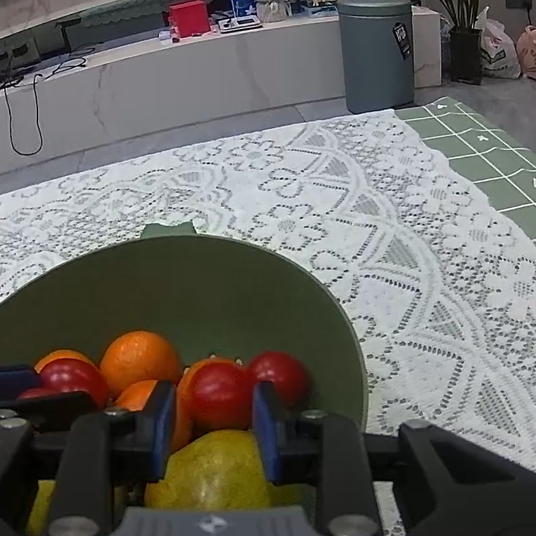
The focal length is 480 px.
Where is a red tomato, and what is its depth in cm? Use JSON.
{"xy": [297, 383], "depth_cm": 21.8}
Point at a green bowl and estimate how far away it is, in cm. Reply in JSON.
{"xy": [223, 296], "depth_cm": 25.5}
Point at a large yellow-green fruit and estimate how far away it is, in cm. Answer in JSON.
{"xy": [220, 472], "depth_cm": 16.6}
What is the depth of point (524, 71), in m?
1.589
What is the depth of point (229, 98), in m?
1.619
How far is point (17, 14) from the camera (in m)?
1.550
